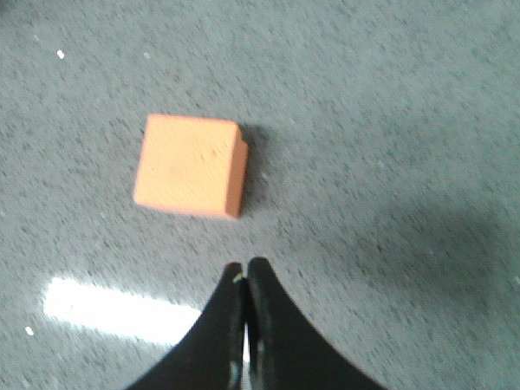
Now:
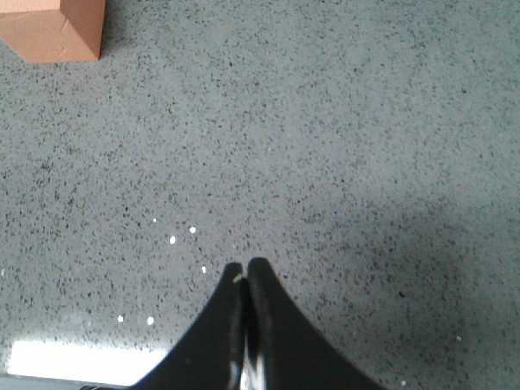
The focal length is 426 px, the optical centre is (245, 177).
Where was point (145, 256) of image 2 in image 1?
out of view
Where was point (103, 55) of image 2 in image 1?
[242, 214]
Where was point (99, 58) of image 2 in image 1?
[238, 217]
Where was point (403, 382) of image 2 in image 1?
out of view
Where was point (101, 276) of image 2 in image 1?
out of view
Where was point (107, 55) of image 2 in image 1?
[247, 215]
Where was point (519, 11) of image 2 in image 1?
out of view
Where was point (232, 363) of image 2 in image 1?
on the gripper
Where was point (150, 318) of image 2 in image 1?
out of view
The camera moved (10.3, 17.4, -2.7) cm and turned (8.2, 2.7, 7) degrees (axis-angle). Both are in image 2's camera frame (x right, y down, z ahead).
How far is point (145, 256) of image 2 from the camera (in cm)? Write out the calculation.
Match in image 1: out of view, so can't triangulate
Depth by eye: about 29.3 cm
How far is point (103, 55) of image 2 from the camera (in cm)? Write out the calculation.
Match in image 1: (242, 214)
Lens distortion: small
With the camera's turn undone = (242, 214) rotated by (-8.2, -2.7, -7) degrees = (230, 278)
Disparity in y = 278 - 55 = 223 px
Pixels from centre = 278 - 177 = 101 px
Depth = (focal length * move down - pixels from centre * move ahead) / disparity = (426 * 17.4 - 101 * (-2.7)) / 223 = (7412.4 - (-272.7)) / 223 = 7685.1 / 223 = 34.5 cm
